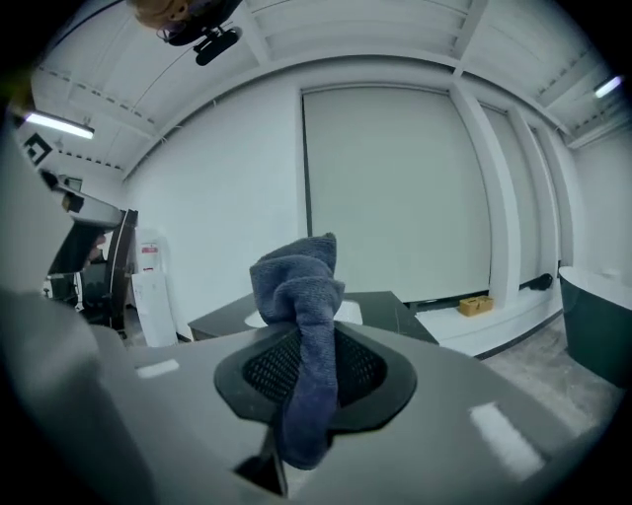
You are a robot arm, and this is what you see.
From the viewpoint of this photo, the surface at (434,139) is 85 centimeters away.
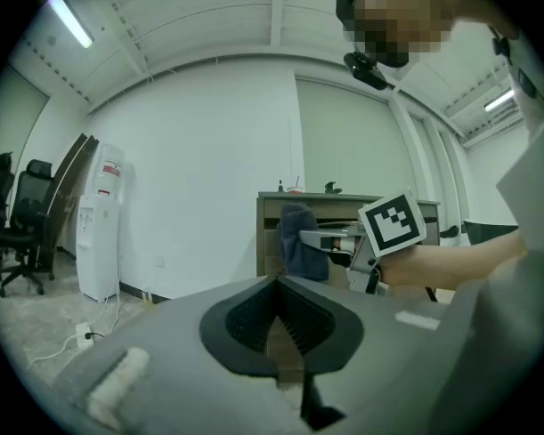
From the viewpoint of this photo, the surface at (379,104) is 122 centimeters away.
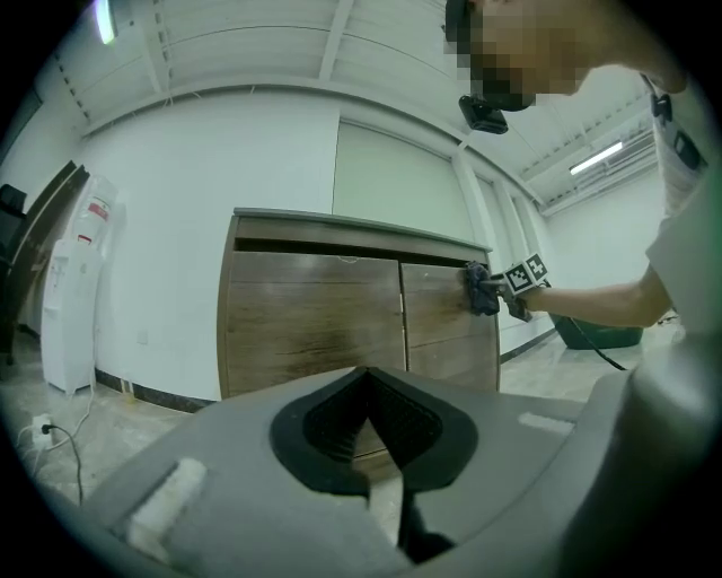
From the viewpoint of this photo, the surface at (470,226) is 165 centimeters away.
